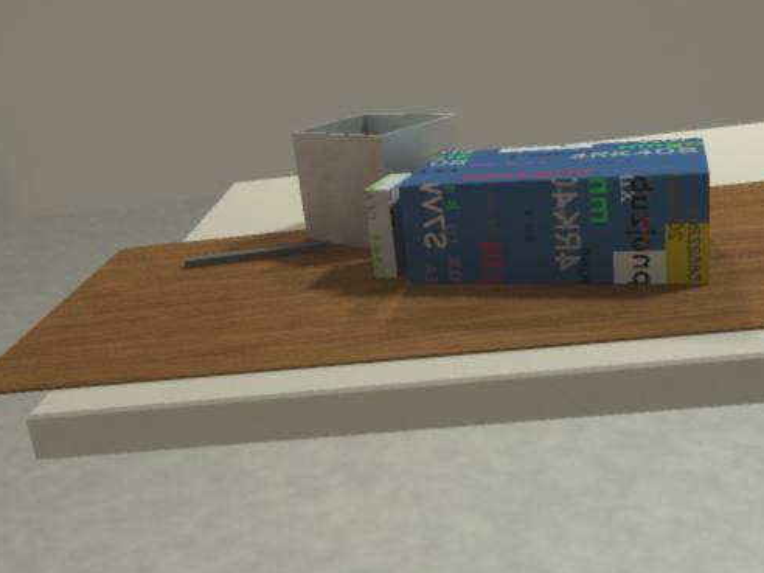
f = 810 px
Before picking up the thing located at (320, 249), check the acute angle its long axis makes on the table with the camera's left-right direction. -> About 3 deg
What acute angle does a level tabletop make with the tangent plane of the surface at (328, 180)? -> About 90 deg
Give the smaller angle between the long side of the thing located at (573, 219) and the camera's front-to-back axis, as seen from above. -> About 69 deg
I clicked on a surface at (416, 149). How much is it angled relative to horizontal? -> About 90 deg
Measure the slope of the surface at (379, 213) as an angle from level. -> About 90 deg
